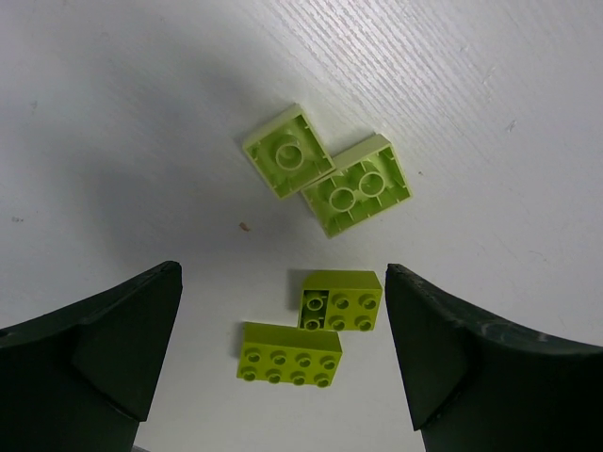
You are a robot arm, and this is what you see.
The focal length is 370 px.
**Can I get the width of the green brick at (367,184)? Use cm.**
4.7

**Am I right that the lime green lego at (279,353) is wider than 2 cm? Yes or no?**
yes

**wondering how long the lime green lego at (279,353) is
Use cm.**
6.1

**Who's farther from the camera here, the green brick at (367,184) or the lime green lego at (279,353)?**
lime green lego

